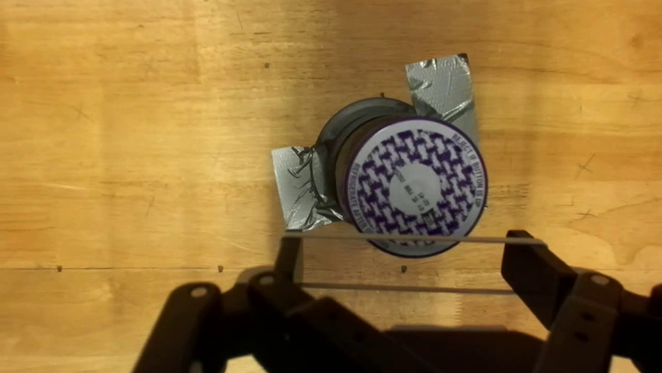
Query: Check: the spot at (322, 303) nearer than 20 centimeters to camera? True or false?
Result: True
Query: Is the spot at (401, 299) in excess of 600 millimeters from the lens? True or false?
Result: False
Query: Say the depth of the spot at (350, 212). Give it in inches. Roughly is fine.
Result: 7 inches
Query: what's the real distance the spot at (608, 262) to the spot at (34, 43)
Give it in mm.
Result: 490 millimeters
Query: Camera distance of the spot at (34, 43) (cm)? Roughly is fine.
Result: 29 centimeters
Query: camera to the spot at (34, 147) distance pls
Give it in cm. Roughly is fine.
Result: 30 centimeters
